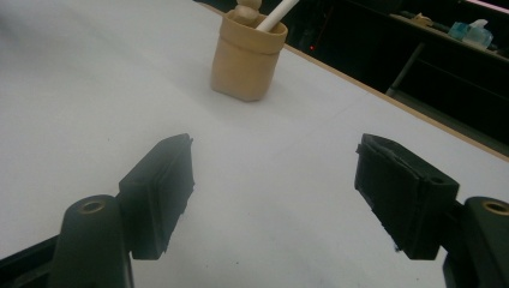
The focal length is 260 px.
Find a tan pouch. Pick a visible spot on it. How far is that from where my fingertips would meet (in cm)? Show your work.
Where the fingertips would meet: at (274, 159), depth: about 11.2 cm
Tan pouch: at (247, 48), depth: about 24.8 cm
Forward = object depth - fingertip depth = 24.8 - 11.2 = 13.6 cm
Right of the fingertips: about -1.5 cm
Down from the fingertips: about -9.7 cm
Straight-line distance = sqrt(forward^2 + right^2 + down^2) = sqrt(13.6^2 + (-1.5)^2 + (-9.7)^2) = 16.8 cm
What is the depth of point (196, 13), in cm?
51.6
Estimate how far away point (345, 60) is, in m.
1.688
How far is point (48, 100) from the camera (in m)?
0.204
